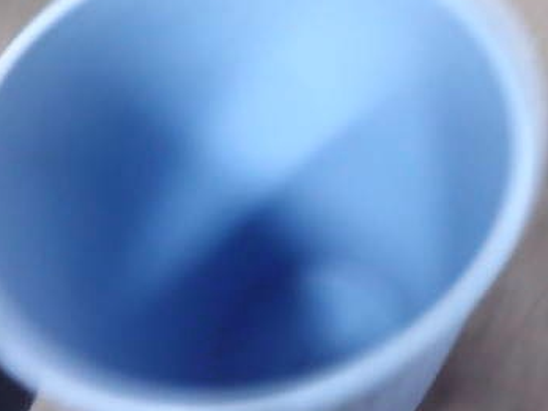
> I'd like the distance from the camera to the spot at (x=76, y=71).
11.8 centimetres.
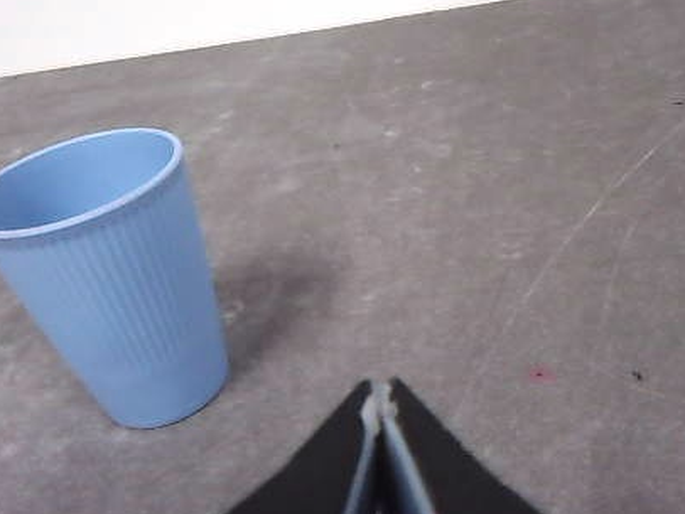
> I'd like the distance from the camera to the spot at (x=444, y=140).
49.0 centimetres.
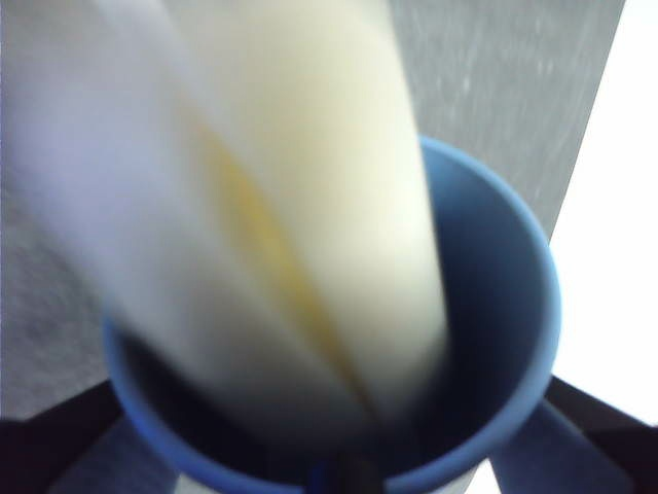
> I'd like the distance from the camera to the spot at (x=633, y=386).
66.0 centimetres.
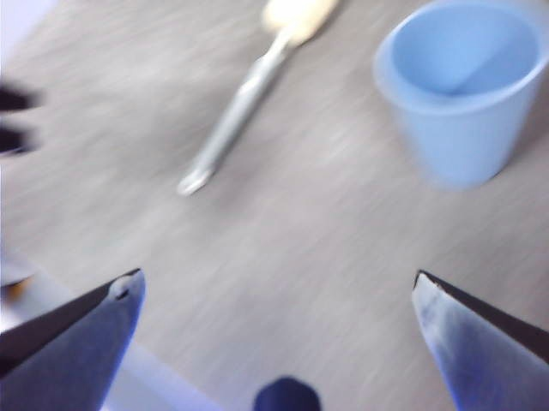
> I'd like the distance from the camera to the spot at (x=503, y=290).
24.0 centimetres.
